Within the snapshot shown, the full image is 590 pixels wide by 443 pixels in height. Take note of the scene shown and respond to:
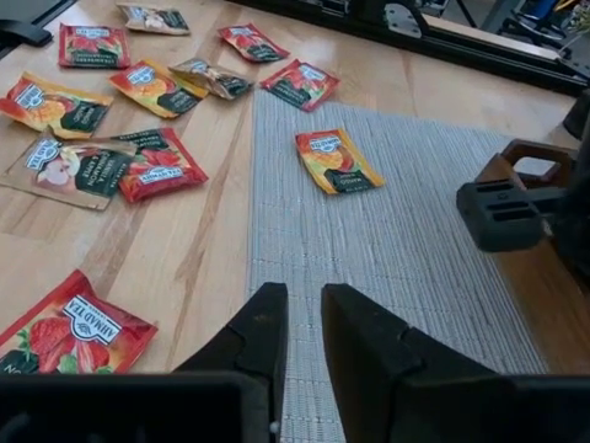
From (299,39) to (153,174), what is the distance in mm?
331

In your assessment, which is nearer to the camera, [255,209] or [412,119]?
[255,209]

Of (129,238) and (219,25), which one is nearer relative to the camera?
(129,238)

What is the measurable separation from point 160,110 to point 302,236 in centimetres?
17.8

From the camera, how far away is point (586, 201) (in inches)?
9.53

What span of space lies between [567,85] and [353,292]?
0.691 metres

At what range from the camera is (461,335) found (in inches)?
10.90

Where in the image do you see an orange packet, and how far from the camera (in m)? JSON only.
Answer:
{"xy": [337, 161], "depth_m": 0.361}

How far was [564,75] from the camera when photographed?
2.049ft

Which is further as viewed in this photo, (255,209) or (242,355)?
(255,209)

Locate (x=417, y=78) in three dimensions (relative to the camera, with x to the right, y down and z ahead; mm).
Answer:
(162, -191, 539)

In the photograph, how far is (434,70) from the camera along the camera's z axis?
570 millimetres

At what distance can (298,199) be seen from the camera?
1.063 feet

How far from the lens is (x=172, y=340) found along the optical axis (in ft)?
0.725

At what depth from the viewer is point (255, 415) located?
38mm

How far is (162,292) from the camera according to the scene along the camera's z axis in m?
0.239

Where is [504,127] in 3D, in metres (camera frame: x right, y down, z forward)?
(0.257, -0.116, 0.505)

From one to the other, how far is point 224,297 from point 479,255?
0.215 meters
